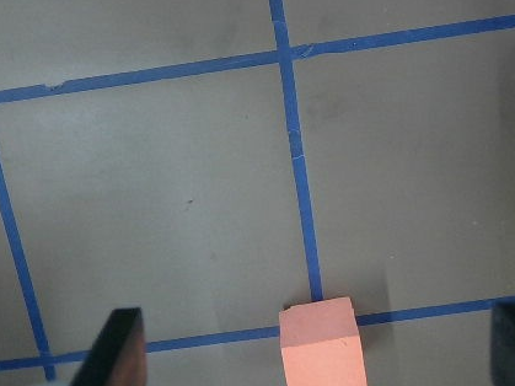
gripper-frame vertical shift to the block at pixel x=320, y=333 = 14.5 cm down
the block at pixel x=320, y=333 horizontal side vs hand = Right
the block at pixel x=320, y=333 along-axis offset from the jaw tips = 26.9 cm
